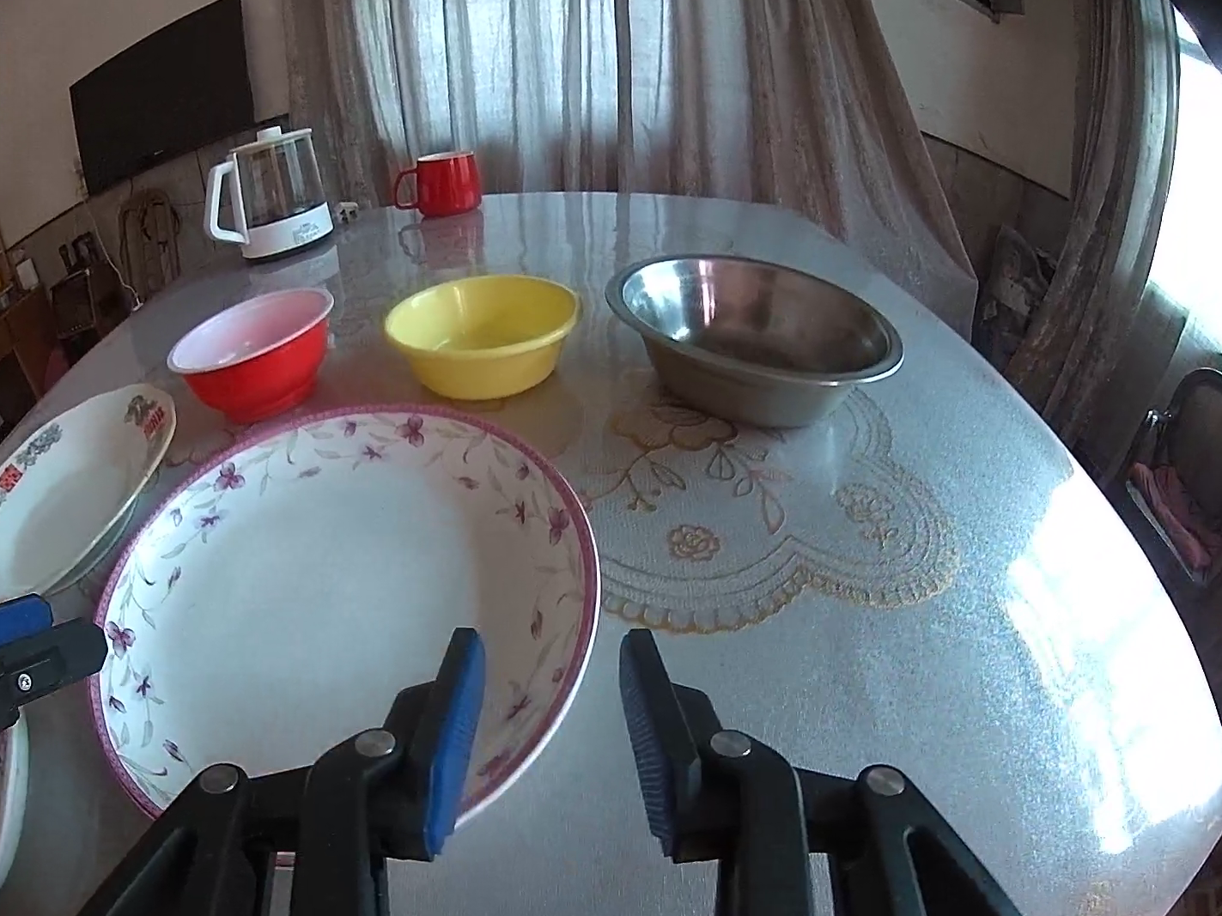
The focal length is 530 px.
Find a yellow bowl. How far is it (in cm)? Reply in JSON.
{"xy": [488, 335], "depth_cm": 32.8}
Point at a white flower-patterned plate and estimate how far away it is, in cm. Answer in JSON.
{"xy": [302, 583], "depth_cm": 18.7}
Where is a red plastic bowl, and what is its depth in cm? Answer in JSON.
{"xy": [250, 361], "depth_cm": 23.9}
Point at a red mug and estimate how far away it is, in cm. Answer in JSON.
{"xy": [445, 179], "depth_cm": 57.4}
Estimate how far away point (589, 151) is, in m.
1.45
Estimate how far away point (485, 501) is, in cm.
20.4
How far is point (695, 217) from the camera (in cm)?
58.8
